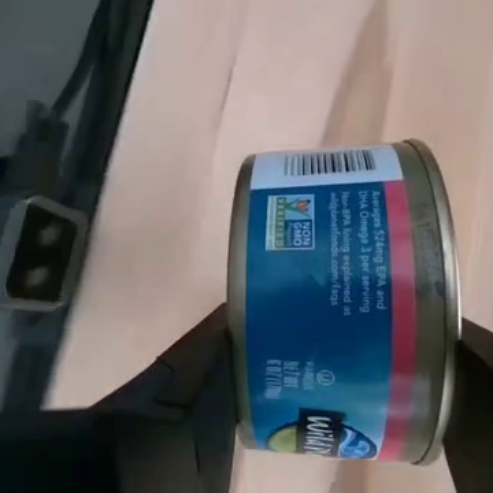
the blue-labelled can seen at column 338, row 301, width
Answer in centimetres. No need to be exact. Number only. 4
How much length does the blue-labelled can seen at column 338, row 301 have in centimetres? No need to be exact. Number only. 7
I want to know how far the blue-labelled can seen at column 338, row 301 is from the camera. Answer in centimetres. No need to be exact. Number only. 9
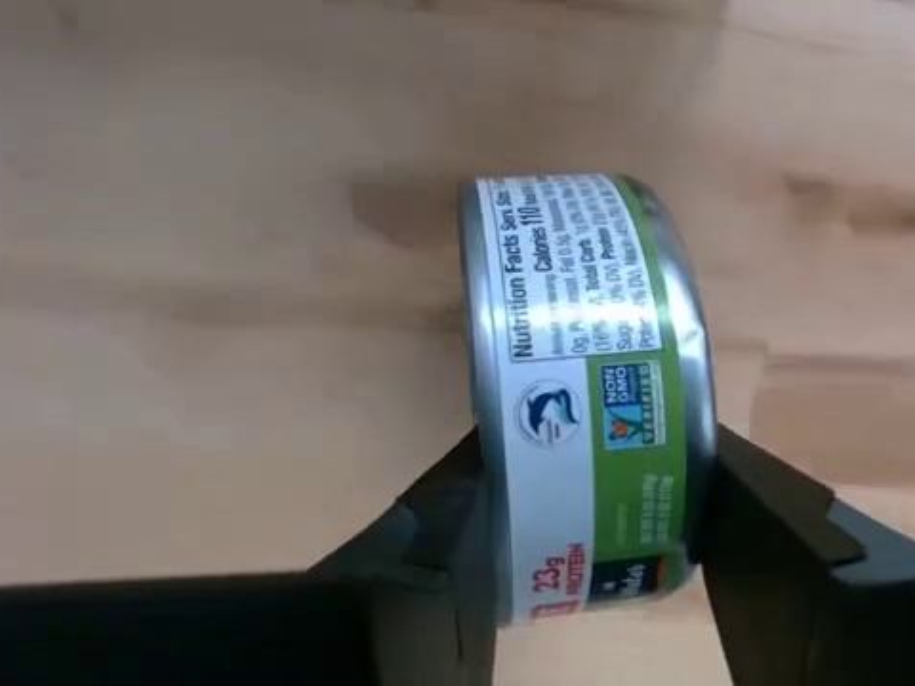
the tin seen at column 582, row 363, width
Answer in centimetres. No need to be exact. Number only. 4
How much length does the tin seen at column 582, row 363 have in centimetres? No need to be exact. Number only. 7
I want to know how far the tin seen at column 582, row 363 is from the camera. Answer in centimetres. No need to be exact. Number only. 9
